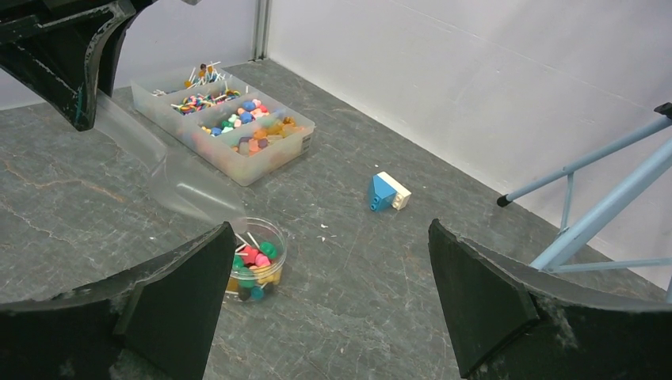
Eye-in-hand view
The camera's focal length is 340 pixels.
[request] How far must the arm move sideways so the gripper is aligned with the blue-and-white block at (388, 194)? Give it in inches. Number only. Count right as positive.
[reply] 3
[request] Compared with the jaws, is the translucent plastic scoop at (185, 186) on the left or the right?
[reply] left
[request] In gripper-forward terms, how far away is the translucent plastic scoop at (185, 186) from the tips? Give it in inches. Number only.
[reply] 5
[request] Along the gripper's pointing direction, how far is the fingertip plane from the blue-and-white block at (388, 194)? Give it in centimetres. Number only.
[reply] 26
